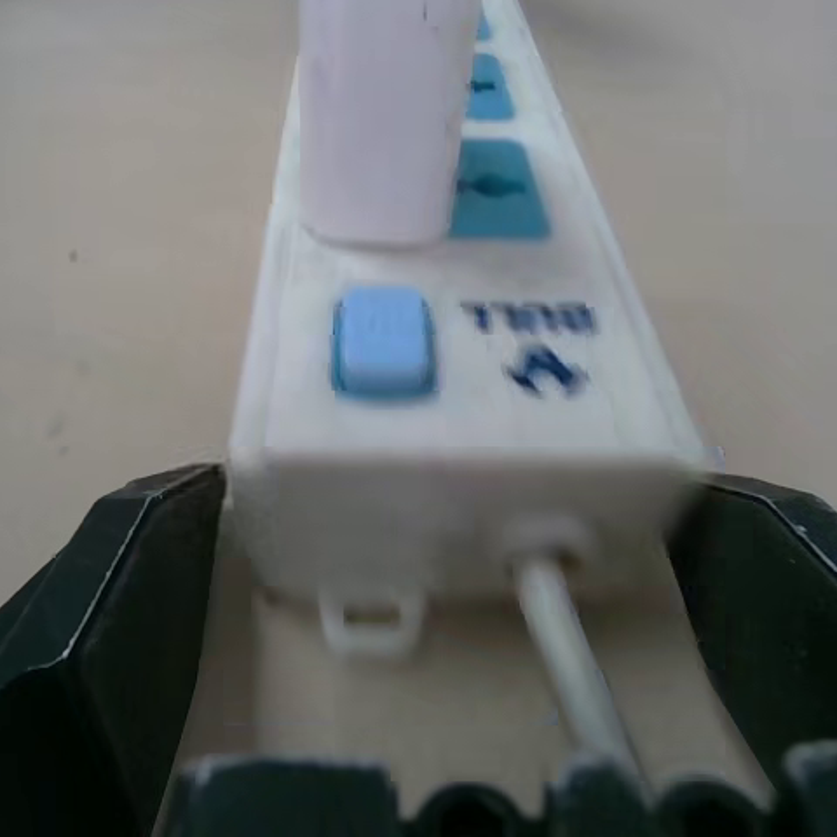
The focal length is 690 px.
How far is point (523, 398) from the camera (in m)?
0.091
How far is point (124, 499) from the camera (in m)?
0.077
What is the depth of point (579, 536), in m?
0.095
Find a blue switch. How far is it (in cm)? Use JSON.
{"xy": [382, 344], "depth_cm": 9.1}
